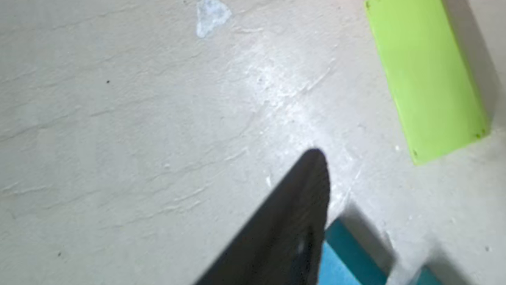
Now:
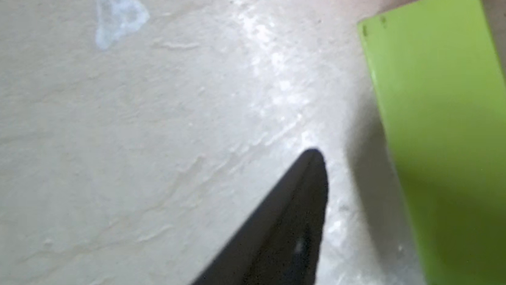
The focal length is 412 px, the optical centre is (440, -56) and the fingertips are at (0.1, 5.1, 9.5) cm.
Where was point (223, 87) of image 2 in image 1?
[280, 54]
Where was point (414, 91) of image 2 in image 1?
[397, 42]
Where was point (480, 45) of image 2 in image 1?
[435, 8]
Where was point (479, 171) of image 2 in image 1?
[438, 84]
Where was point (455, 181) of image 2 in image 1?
[424, 90]
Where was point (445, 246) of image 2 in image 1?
[420, 129]
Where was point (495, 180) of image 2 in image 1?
[449, 91]
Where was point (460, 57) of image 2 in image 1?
[424, 18]
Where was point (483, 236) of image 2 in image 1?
[442, 122]
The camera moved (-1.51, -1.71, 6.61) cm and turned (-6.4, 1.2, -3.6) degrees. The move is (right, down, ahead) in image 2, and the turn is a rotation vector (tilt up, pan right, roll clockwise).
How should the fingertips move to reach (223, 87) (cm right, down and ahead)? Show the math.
Same point in image 1: (280, 54)
Lens distortion: small
Corrected for the turn = (280, 54) rotated by (6.4, -1.2, 3.6) degrees = (269, -4)
Disparity in y = -4 - 87 = -91 px
Pixels from centre = -4 - (-56) = 52 px
Depth = (focal length · move down - pixels from centre · move ahead) / disparity = (412 · (-1.71) - 52 · 6.61) / (-91) = (-704.52 - 343.72) / (-91) = -1048.24 / (-91) = 11.5 cm
Right of the camera ≈ -6.1 cm
Down from the camera ≈ 3.7 cm
Offset = (right, down, depth) - fingertips = (-6.1, 3.7, 11.5) - (0.1, 5.1, 9.5) = (-6.2, -1.4, 2.0) cm
Between the fingers? no
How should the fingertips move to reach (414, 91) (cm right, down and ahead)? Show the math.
Same point in image 1: (397, 42)
Lens distortion: small
Corrected for the turn = (397, 42) rotated by (6.4, -1.2, 3.6) degrees = (385, -8)
Disparity in y = -8 - 91 = -99 px
Pixels from centre = -8 - (-56) = 48 px
Depth = (focal length · move down - pixels from centre · move ahead) / disparity = (412 · (-1.71) - 48 · 6.61) / (-99) = (-704.52 - 317.28) / (-99) = -1021.8 / (-99) = 10.3 cm
Right of the camera ≈ -0.6 cm
Down from the camera ≈ 3.4 cm
Offset = (right, down, depth) - fingertips = (-0.6, 3.4, 10.3) - (0.1, 5.1, 9.5) = (-0.7, -1.7, 0.8) cm
Between the fingers? maybe
